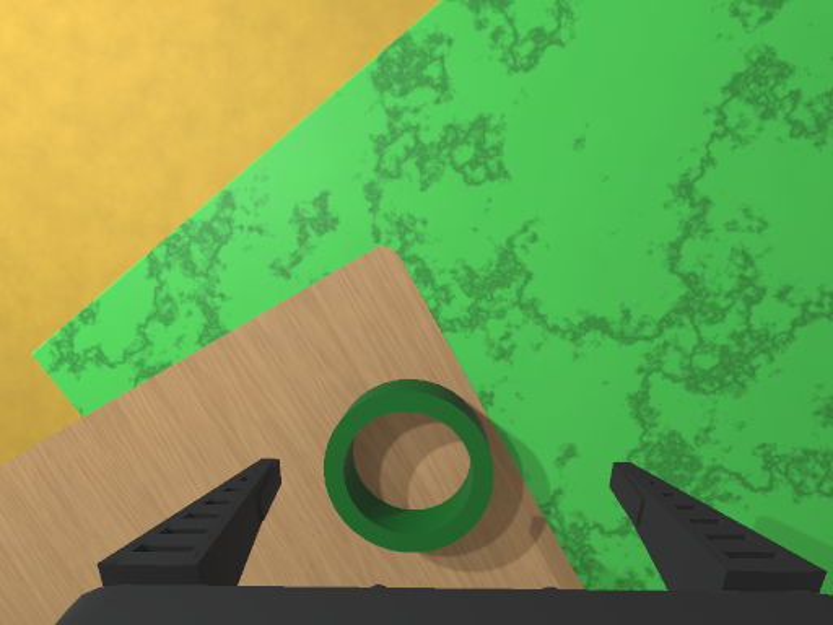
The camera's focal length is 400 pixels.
From the tips of the fingers, how far forward along the approach axis is the roll of tape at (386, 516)?
Approximately 94 mm.

What side-to-side motion aligns the claw with the surface at (402, 269)?
Left 18 mm.

I need to know whether the surface at (438, 189) is less than 320 mm from the hand's fingertips. Write 1 for yes and 0 for no.
1

Determine the axial distance between the fingertips and the surface at (737, 80).
Approximately 134 mm.

From the tips of the fingers, how far forward along the approach axis is the surface at (402, 269)?
Approximately 131 mm.

In the wrist view, how should the gripper be shifted to sit in line with the roll of tape?
Left 29 mm and down 106 mm.

left or right to line up w/ the surface at (737, 80)?
Right.

